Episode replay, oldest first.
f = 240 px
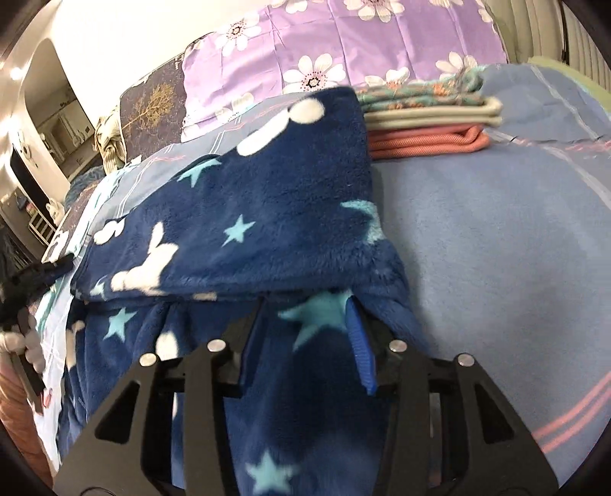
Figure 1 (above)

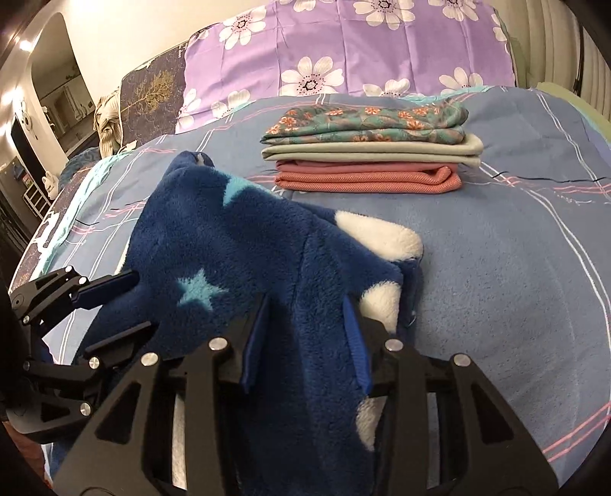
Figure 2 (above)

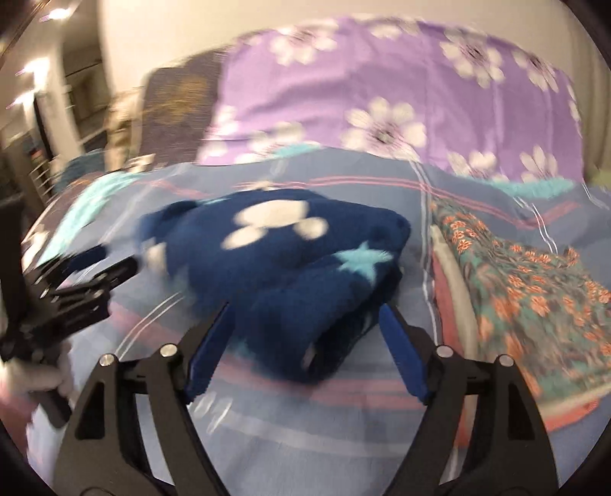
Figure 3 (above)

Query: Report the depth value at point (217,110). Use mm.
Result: about 718 mm
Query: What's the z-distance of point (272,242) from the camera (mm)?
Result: about 168 mm
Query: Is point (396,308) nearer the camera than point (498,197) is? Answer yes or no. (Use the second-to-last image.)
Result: yes
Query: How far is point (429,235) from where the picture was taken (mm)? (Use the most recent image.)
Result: about 300 mm
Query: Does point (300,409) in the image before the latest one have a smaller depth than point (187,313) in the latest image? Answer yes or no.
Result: yes
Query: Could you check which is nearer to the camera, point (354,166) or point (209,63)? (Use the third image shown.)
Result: point (354,166)
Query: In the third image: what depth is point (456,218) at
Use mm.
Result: about 228 mm
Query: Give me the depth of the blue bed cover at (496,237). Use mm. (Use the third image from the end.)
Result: about 122 mm
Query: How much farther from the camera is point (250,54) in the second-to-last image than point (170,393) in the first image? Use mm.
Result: 628 mm
